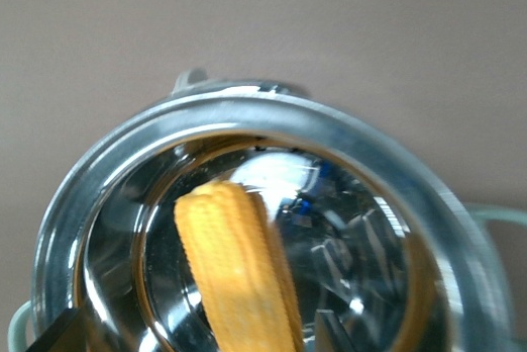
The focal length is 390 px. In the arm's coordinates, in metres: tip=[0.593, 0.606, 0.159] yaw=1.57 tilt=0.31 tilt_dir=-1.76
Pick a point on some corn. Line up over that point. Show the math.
Corn: at (238, 297)
Going straight down, the gripper lands at: (228, 291)
Error right in the picture ≈ 0.005 m
Error up in the picture ≈ -0.003 m
Picture right, in the arm's axes = (cos(yaw), sin(yaw)) = (cos(1.57), sin(1.57)) = (0.001, 1.000)
Picture up, in the arm's axes = (-sin(yaw), cos(yaw)) = (-1.000, 0.001)
Move = error right × picture right + error up × picture up = 0.005 × (0.001, 1.000) + (-0.003) × (-1.000, 0.001) = (0.003, 0.005) m
Target = tip + move = (0.593, 0.606) + (0.003, 0.005) = (0.596, 0.611) m
Distance to move = √(0.003² + 0.005²) = 0.006 m
Lined up already (within 0.02 m)? 0.006 < 0.02, so yes
